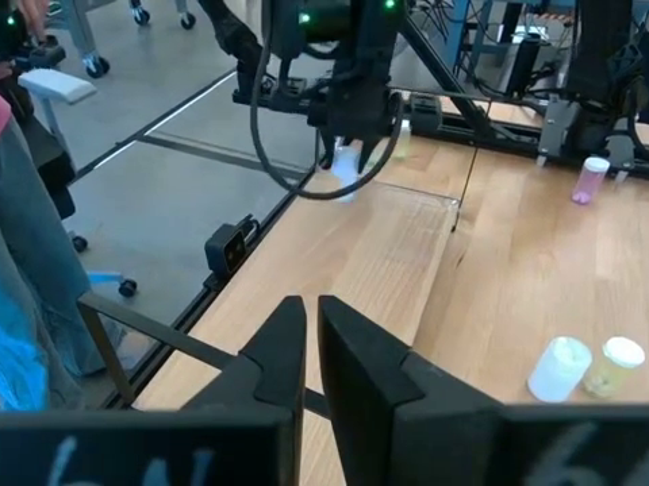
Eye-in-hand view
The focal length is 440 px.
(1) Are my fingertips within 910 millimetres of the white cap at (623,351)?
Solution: yes
